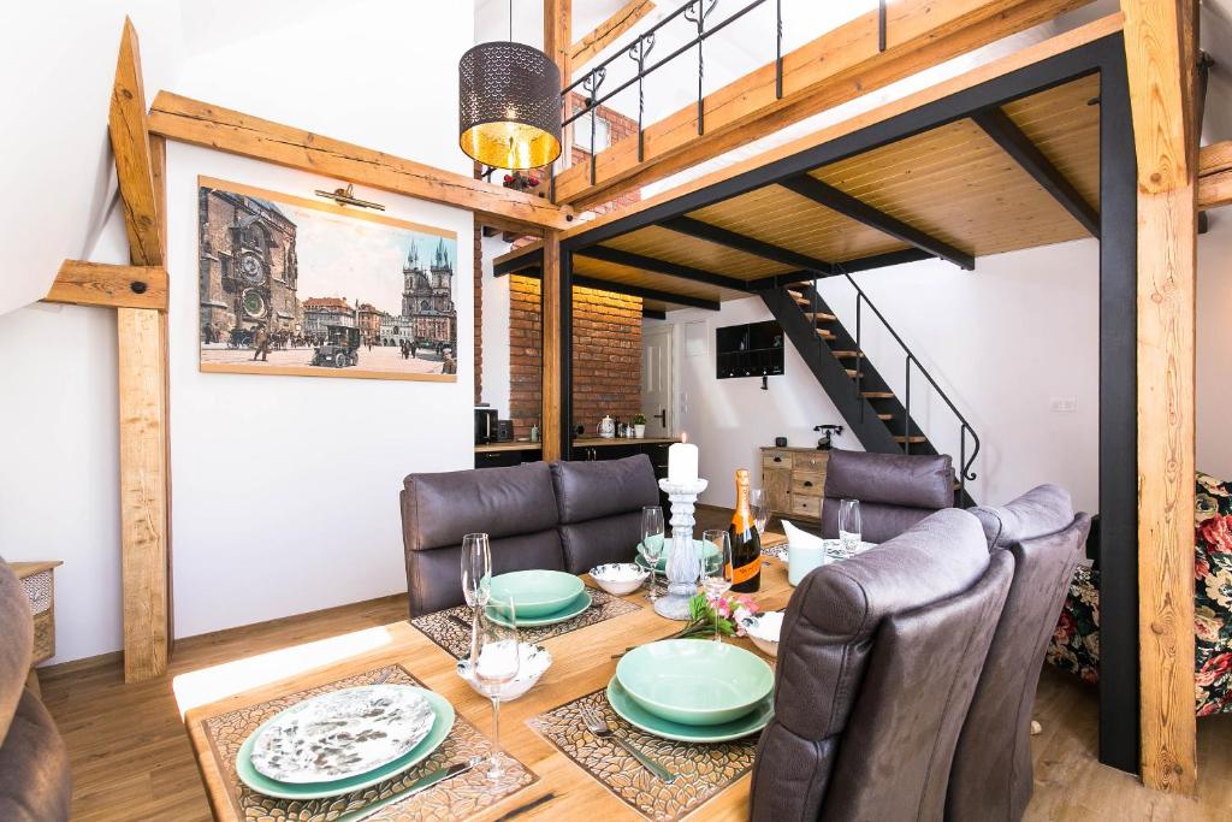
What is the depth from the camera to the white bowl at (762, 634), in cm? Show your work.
Opposite edges: (771, 611), (771, 657)
Real size across the view ≈ 9.8 cm
Apparent size = 657 - 611 = 46 px
Focal length ≈ 590 px
Distance = focal length * real size / apparent size = 590 * 9.8 / 46 = 125.7 cm
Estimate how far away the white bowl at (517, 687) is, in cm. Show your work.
Opposite edges: (463, 680), (550, 654)
Real size across the view ≈ 16.6 cm
Apparent size = sqrt((550 - 463)^2 + (680 - 654)^2) = 91 px
Distance = focal length * real size / apparent size = 590 * 16.6 / 91 = 107.6 cm
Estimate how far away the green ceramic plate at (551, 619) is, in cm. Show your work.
Opposite edges: (487, 617), (593, 602)
Real size across the view ≈ 26.4 cm
Apparent size = sqrt((593 - 487)^2 + (617 - 602)^2) = 107 px
Distance = focal length * real size / apparent size = 590 * 26.4 / 107 = 145.6 cm
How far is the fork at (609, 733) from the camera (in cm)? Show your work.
Opposite edges: (580, 710), (669, 783)
Real size across the view ≈ 18.3 cm
Apparent size = sqrt((669 - 580)^2 + (783 - 710)^2) = 115 px
Distance = focal length * real size / apparent size = 590 * 18.3 / 115 = 93.9 cm
